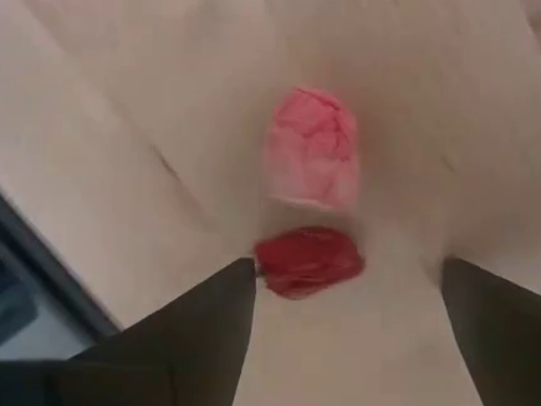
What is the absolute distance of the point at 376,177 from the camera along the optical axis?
0.099 m

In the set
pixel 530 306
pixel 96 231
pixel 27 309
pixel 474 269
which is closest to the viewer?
pixel 530 306

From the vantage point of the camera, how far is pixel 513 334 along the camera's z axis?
0.071 meters

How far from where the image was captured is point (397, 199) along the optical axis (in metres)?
0.100

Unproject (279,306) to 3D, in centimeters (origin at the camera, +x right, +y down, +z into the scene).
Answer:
(0.3, 3.2, 12.3)

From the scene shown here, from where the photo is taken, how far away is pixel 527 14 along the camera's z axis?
76 mm

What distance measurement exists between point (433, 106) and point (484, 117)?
12 millimetres

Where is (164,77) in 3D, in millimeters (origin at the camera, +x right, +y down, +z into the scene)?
(-26, -32, 105)

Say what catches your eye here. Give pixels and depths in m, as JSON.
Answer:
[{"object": "red berry", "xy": [310, 260], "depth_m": 0.109}, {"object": "pink berry", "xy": [311, 162], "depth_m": 0.093}]

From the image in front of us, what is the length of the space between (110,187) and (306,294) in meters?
0.065

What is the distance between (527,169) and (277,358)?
9.3cm

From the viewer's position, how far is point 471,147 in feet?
0.293

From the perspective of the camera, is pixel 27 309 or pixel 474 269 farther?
pixel 27 309

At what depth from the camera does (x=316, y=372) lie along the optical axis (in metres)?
0.130

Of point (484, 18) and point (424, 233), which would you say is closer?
point (484, 18)

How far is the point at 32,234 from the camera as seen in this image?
0.460 ft

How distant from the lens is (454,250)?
0.100 m
